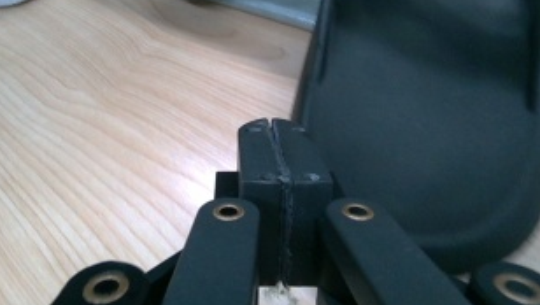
[request] Tell me the distance between the surface at (341, 241) and the surface at (488, 230). Measure in centimetres.
[reply] 5.2
[request] Work out which of the surface at (181, 211) and the surface at (269, 184) is closer to the camera.
[reply] surface at (269, 184)
[request] Report the point-to-point distance between the surface at (181, 211) and the surface at (281, 242). Measure in centimetres.
[reply] 11.7
[request] The surface at (18, 78) vs the surface at (281, 148), which is nearer the lens?
[reply] surface at (281, 148)
[request] From the surface at (18, 78), how far is the surface at (269, 184) (centimetres)?
[reply] 27.7
[request] Determine whether the surface at (281, 242) is positioned at a distance of less than 6.2cm from the camera.
[reply] No
